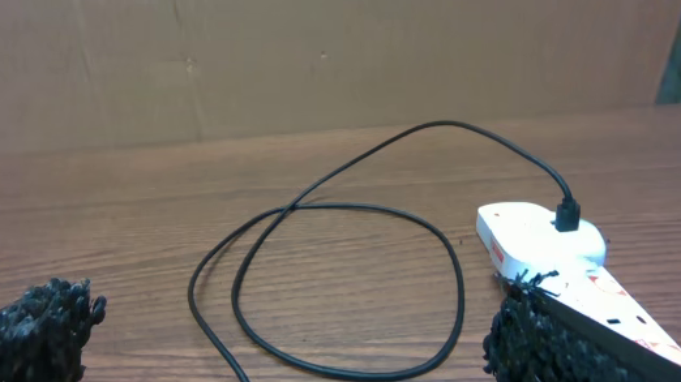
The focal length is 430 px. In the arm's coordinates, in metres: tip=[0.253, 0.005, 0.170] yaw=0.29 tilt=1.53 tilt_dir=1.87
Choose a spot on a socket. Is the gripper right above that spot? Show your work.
Socket: pixel (536, 247)
Where the gripper would land: below the image
Gap right in the image ≈ 0.151 m
Gap up in the image ≈ 0.160 m
Image right, in the arm's axes = (cos(yaw), sin(yaw)) = (cos(0.29), sin(0.29)) = (0.958, 0.286)
Image up, in the arm's axes = (-sin(yaw), cos(yaw)) = (-0.286, 0.958)
Move = gap right × image right + gap up × image up = 0.151 × (0.958, 0.286) + 0.160 × (-0.286, 0.958) = (0.099, 0.196) m
Target = tip + move = (0.253, 0.005) + (0.099, 0.196) = (0.352, 0.201) m
Length of the move = √(0.099² + 0.196²) = 0.220 m
Lined up (within 0.02 m)? 0.220 ≥ 0.02, so no
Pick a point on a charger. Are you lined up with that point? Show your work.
Charger: pixel (328, 209)
Where the gripper would land: below the image
Gap right in the image ≈ 0.012 m
Gap up in the image ≈ 0.305 m
Image right, in the arm's axes = (cos(yaw), sin(yaw)) = (cos(0.29), sin(0.29)) = (0.958, 0.286)
Image up, in the arm's axes = (-sin(yaw), cos(yaw)) = (-0.286, 0.958)
Move = gap right × image right + gap up × image up = 0.012 × (0.958, 0.286) + 0.305 × (-0.286, 0.958) = (-0.076, 0.296) m
Target = tip + move = (0.253, 0.005) + (-0.076, 0.296) = (0.177, 0.301) m
Length of the move = √((-0.076)² + 0.296²) = 0.306 m
Lined up (within 0.02 m)? 0.306 ≥ 0.02, so no
